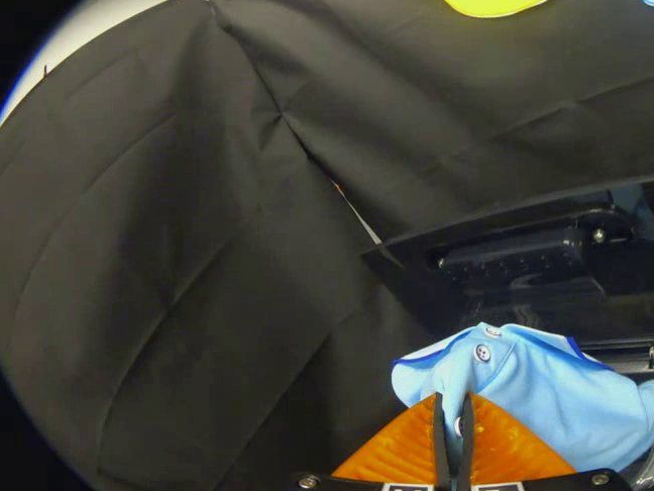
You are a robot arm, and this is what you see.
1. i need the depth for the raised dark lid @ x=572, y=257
20.1 cm
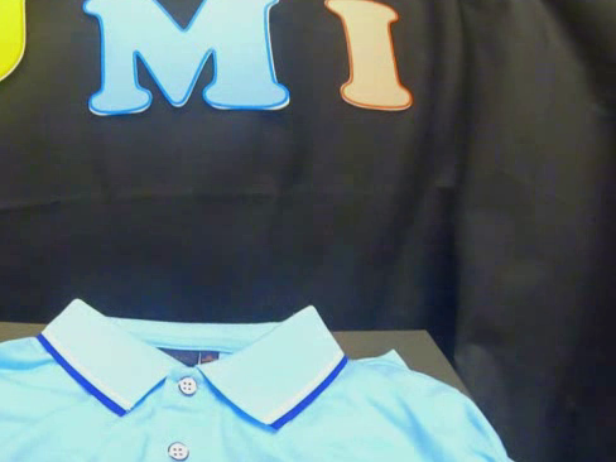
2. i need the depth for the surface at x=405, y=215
89.2 cm
